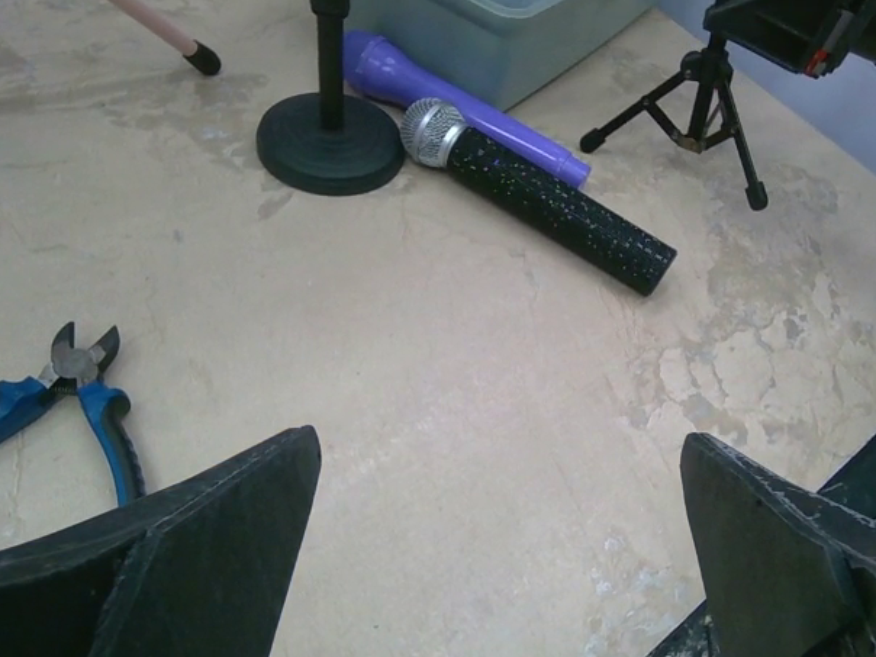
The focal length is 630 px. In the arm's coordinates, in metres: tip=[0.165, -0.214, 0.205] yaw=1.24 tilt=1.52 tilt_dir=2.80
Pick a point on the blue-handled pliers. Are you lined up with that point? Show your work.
Blue-handled pliers: at (71, 376)
Where the gripper would land, going straight down: (427, 644)
Offset right in the picture ≈ -0.195 m
Offset up in the picture ≈ 0.111 m
Picture right, in the arm's axes = (cos(yaw), sin(yaw)) = (cos(1.24), sin(1.24)) = (0.325, 0.946)
Picture up, in the arm's axes = (-sin(yaw), cos(yaw)) = (-0.946, 0.325)
Move = offset right × picture right + offset up × picture up = -0.195 × (0.325, 0.946) + 0.111 × (-0.946, 0.325) = (-0.168, -0.148) m
New position = tip + move = (0.165, -0.214) + (-0.168, -0.148) = (-0.003, -0.362) m
Length of the move = √((-0.168)² + (-0.148)²) = 0.224 m
Lined up (within 0.02 m)? 0.224 ≥ 0.02, so no
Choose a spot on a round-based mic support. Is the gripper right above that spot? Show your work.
Round-based mic support: at (331, 154)
Where the gripper would land, going straight down: (427, 644)
Offset right in the picture ≈ -0.106 m
Offset up in the picture ≈ 0.320 m
Picture right, in the arm's axes = (cos(yaw), sin(yaw)) = (cos(1.24), sin(1.24)) = (0.325, 0.946)
Picture up, in the arm's axes = (-sin(yaw), cos(yaw)) = (-0.946, 0.325)
Move = offset right × picture right + offset up × picture up = -0.106 × (0.325, 0.946) + 0.320 × (-0.946, 0.325) = (-0.337, 0.004) m
New position = tip + move = (0.165, -0.214) + (-0.337, 0.004) = (-0.172, -0.210) m
Length of the move = √((-0.337)² + 0.004²) = 0.337 m
Lined up (within 0.02 m)? 0.337 ≥ 0.02, so no
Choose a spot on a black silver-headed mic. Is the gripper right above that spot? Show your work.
Black silver-headed mic: at (443, 144)
Where the gripper would land, going straight down: (427, 644)
Offset right in the picture ≈ -0.025 m, ignoring height (the point only appears right of the landing spot because of the viewpoint)
Offset up in the picture ≈ 0.336 m
Picture right, in the arm's axes = (cos(yaw), sin(yaw)) = (cos(1.24), sin(1.24)) = (0.325, 0.946)
Picture up, in the arm's axes = (-sin(yaw), cos(yaw)) = (-0.946, 0.325)
Move = offset right × picture right + offset up × picture up = -0.025 × (0.325, 0.946) + 0.336 × (-0.946, 0.325) = (-0.326, 0.086) m
New position = tip + move = (0.165, -0.214) + (-0.326, 0.086) = (-0.161, -0.128) m
Length of the move = √((-0.326)² + 0.086²) = 0.337 m
Lined up (within 0.02 m)? 0.337 ≥ 0.02, so no
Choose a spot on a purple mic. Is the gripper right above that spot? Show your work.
Purple mic: at (387, 79)
Where the gripper would land, going straight down: (427, 644)
Offset right in the picture ≈ -0.078 m
Offset up in the picture ≈ 0.411 m
Picture right, in the arm's axes = (cos(yaw), sin(yaw)) = (cos(1.24), sin(1.24)) = (0.325, 0.946)
Picture up, in the arm's axes = (-sin(yaw), cos(yaw)) = (-0.946, 0.325)
Move = offset right × picture right + offset up × picture up = -0.078 × (0.325, 0.946) + 0.411 × (-0.946, 0.325) = (-0.414, 0.060) m
New position = tip + move = (0.165, -0.214) + (-0.414, 0.060) = (-0.249, -0.154) m
Length of the move = √((-0.414)² + 0.060²) = 0.418 m
Lined up (within 0.02 m)? 0.418 ≥ 0.02, so no
